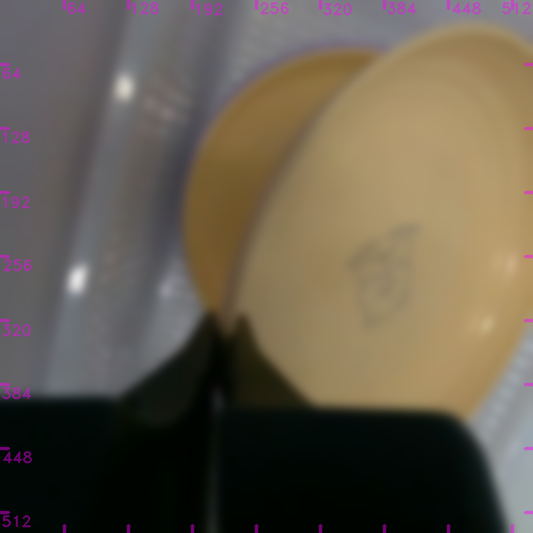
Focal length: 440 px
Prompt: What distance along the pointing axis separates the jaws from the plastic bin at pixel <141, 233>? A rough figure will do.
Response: Around 83 millimeters to go.

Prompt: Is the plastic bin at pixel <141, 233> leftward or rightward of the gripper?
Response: Left.

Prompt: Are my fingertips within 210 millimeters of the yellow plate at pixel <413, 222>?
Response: yep

